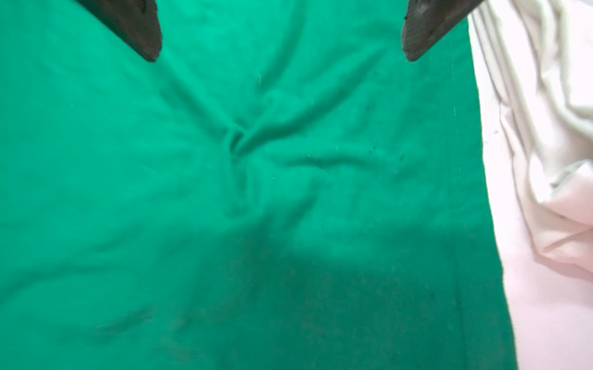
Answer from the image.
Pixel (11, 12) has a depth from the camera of 195 mm.
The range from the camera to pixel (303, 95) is 180 mm.
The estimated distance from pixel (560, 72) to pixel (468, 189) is 75 mm.
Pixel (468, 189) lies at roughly 167 mm from the camera.
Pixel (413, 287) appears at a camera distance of 151 mm.
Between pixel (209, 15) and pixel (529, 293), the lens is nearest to pixel (529, 293).
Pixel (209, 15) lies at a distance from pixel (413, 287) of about 231 mm.
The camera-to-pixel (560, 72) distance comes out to 152 mm.
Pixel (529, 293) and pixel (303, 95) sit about 178 mm from each other.
